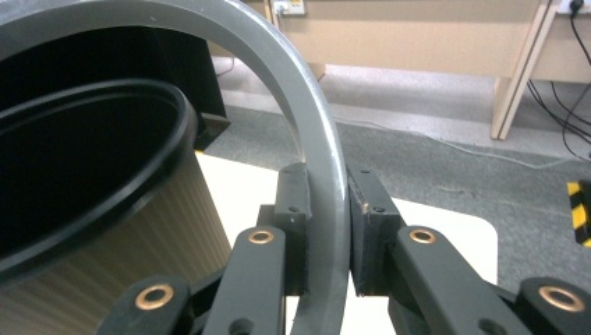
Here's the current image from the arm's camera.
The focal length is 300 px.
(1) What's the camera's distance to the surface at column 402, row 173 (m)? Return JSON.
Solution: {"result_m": 1.428}
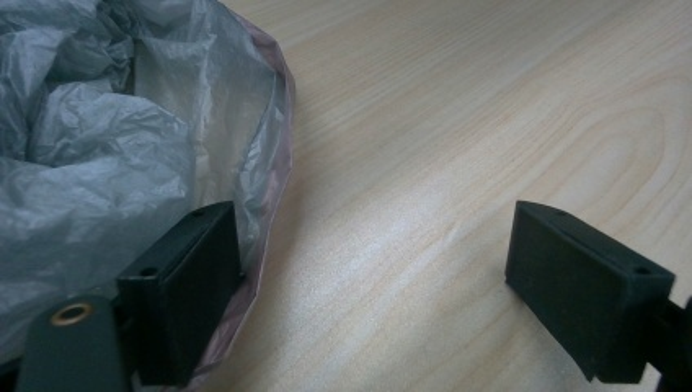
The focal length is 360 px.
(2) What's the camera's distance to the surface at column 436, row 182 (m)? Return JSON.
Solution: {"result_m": 0.126}
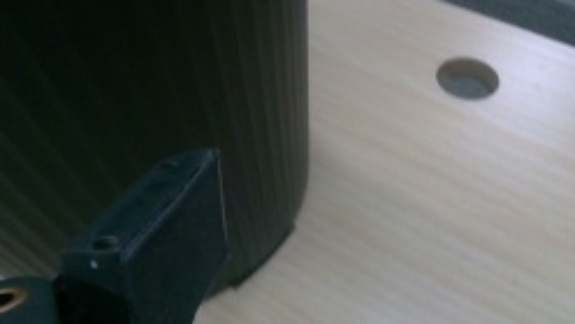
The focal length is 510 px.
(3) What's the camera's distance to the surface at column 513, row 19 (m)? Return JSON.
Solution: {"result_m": 1.401}
